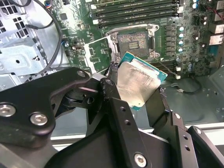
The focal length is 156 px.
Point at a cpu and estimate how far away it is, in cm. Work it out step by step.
Position in the image: (139, 82)
Edges: (117, 72), (152, 93)
Apparent size = √((152 - 117)² + (93 - 72)²) = 41 px
Real size ≈ 4.0 cm
Distance = focal length · real size / apparent size = 156 · 4.0 / 41 = 15.2 cm
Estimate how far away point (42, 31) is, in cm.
31.3
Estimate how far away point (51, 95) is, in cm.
7.5
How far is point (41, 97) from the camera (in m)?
0.071
